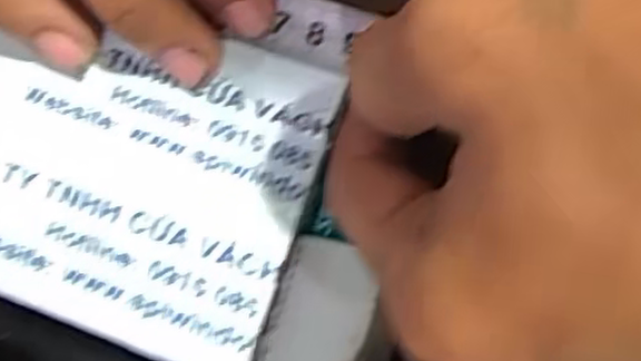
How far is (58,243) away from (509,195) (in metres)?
0.11

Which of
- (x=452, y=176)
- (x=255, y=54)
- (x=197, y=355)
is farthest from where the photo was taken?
(x=255, y=54)

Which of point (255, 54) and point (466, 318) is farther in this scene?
point (255, 54)

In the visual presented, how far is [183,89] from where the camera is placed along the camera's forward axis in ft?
0.71

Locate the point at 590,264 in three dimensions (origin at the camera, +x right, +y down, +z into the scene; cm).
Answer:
(4.0, 1.2, 13.5)

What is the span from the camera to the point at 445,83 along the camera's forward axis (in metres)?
0.14

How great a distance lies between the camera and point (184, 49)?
20.5 cm

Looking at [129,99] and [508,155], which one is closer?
[508,155]

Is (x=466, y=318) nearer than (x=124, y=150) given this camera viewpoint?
Yes

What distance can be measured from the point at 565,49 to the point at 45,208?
13.2 cm

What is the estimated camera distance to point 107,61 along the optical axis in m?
0.22

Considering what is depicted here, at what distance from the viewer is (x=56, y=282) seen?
197 mm

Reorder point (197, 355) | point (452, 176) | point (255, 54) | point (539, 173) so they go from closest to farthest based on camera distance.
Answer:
point (539, 173) < point (452, 176) < point (197, 355) < point (255, 54)

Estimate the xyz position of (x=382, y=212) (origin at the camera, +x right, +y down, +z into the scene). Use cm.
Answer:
(1.2, 0.6, 17.9)

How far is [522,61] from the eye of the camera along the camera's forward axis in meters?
0.13

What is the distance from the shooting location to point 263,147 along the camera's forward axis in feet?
0.70

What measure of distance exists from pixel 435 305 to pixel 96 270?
0.285ft

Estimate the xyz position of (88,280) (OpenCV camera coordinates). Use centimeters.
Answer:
(-5.7, 2.5, 19.8)

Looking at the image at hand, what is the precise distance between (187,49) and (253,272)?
0.06m

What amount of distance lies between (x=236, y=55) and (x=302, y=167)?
0.04 metres

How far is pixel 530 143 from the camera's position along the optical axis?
13.2 cm

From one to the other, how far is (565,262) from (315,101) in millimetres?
96

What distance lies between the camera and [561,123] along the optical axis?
0.13 meters
